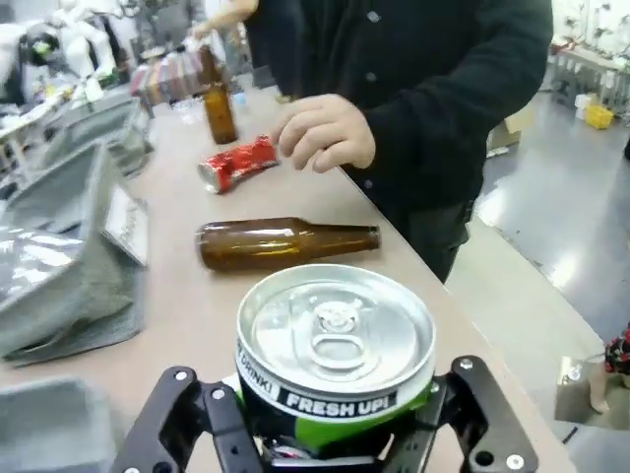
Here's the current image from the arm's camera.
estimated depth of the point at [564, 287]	1.297 m.
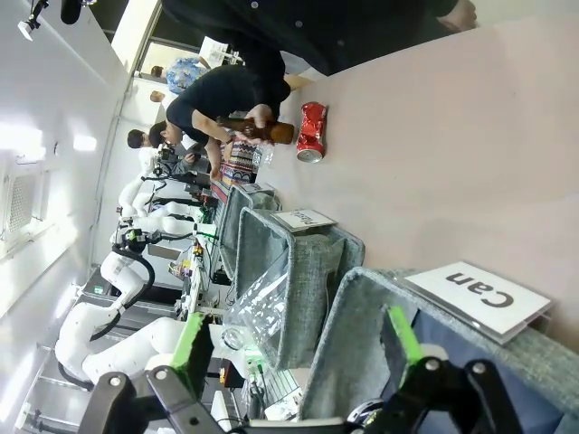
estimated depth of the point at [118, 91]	4.477 m.
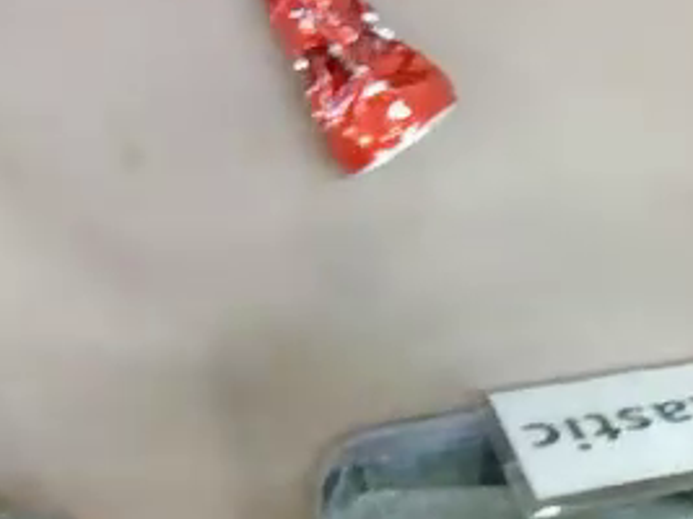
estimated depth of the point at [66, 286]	0.356 m.
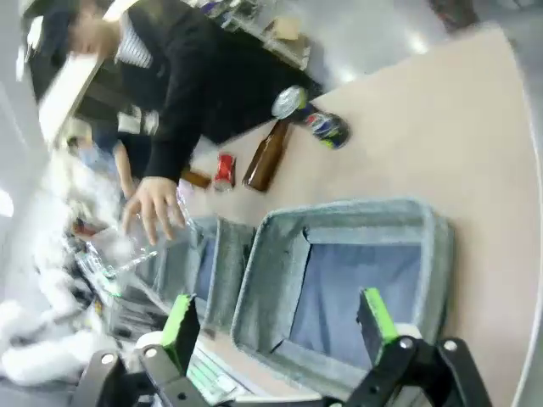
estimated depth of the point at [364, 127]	0.500 m.
